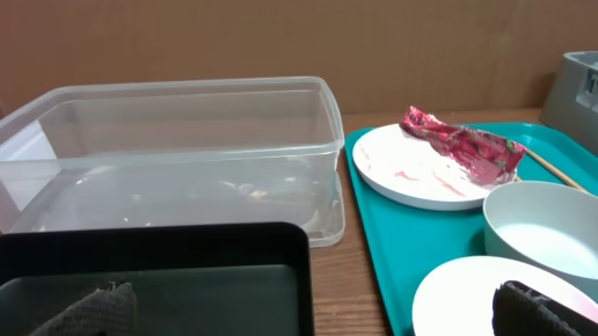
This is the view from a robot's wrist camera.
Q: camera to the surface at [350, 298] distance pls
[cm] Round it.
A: About 30 centimeters from the camera.
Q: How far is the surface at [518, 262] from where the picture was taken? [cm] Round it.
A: About 25 centimeters.
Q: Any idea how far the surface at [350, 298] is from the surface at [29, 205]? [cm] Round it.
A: It's about 27 centimeters.
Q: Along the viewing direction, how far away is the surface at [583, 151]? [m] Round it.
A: The camera is 0.45 meters from the surface at [583, 151].
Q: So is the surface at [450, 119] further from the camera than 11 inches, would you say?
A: Yes
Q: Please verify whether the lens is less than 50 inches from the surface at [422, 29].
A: Yes
